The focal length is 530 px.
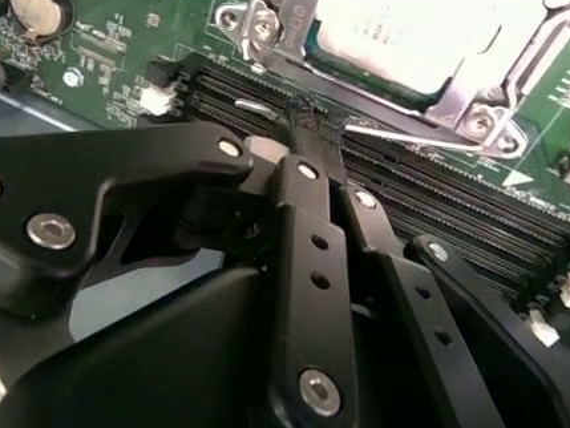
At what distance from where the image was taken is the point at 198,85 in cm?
17.2

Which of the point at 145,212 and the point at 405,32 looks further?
the point at 405,32

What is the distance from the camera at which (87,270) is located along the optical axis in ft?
0.23

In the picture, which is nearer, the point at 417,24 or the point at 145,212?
the point at 145,212

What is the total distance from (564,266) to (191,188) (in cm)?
12.5

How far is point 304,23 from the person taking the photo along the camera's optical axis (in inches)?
5.85

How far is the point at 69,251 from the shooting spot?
0.07 m

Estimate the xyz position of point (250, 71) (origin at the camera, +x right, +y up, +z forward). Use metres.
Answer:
(-0.011, 0.046, 0.168)

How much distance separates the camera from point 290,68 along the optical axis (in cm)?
16.2

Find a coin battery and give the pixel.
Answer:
[37,5]

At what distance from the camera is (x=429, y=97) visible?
153 millimetres

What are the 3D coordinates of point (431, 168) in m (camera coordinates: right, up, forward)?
(0.047, 0.015, 0.171)

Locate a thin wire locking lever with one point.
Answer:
(425, 137)

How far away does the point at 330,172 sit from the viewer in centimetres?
13.1

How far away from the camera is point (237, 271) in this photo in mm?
88

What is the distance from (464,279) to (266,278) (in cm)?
5.0

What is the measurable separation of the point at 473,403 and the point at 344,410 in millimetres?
22

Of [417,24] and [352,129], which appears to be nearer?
[417,24]

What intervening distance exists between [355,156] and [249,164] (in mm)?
72
